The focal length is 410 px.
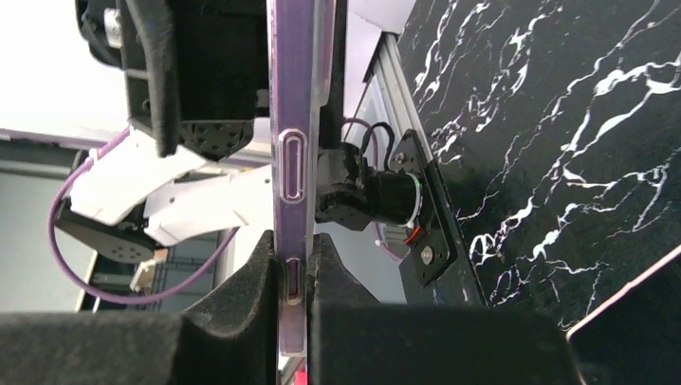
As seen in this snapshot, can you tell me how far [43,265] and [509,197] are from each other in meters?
3.019

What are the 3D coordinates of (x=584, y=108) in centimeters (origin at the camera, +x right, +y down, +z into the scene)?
(16.9, -5.8, 29.2)

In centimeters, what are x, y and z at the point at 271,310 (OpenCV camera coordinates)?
(-1.3, 2.2, 7.7)

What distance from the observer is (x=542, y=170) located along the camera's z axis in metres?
0.323

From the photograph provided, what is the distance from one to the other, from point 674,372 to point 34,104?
2.895 ft

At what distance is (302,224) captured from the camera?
0.107 metres

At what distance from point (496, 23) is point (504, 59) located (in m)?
0.044

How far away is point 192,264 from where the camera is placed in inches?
98.04

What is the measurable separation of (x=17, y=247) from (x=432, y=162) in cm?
301.7

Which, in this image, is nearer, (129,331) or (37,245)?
(129,331)

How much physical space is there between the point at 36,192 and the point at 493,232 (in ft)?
10.837

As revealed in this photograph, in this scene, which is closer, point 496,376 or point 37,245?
point 496,376

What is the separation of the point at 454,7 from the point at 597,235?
31.9cm

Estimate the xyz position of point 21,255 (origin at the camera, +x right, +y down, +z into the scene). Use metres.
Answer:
(-2.041, 0.403, 2.503)

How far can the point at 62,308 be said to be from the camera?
2.421 meters

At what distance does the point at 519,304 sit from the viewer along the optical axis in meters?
0.328

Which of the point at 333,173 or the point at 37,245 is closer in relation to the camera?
the point at 333,173

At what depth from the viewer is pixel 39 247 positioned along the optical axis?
256.9 cm

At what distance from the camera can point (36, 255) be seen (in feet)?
8.315

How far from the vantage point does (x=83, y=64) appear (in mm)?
641

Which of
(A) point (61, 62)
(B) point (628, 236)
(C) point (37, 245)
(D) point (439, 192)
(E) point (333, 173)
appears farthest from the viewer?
(C) point (37, 245)

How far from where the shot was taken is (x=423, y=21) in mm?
551

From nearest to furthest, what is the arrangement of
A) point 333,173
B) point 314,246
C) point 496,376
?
point 496,376 → point 314,246 → point 333,173
